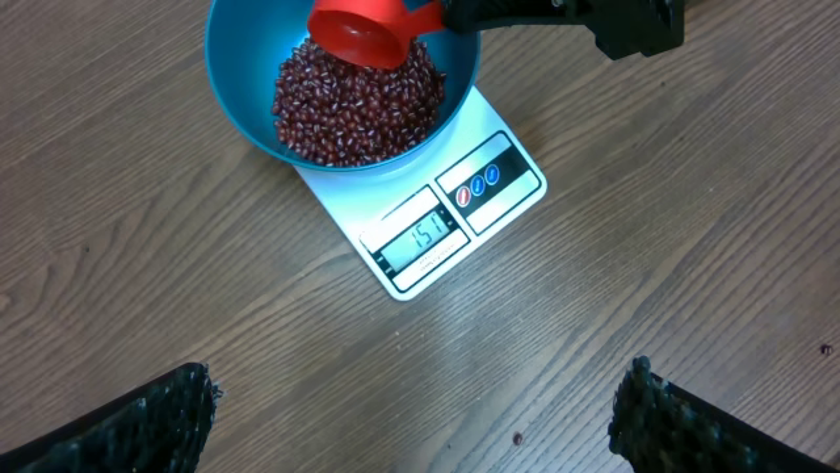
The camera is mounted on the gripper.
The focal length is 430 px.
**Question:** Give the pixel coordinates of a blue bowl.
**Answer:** 242,92

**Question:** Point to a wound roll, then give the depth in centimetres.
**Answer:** I don't see a wound roll.

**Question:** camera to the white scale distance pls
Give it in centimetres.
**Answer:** Its depth is about 33.1 cm.

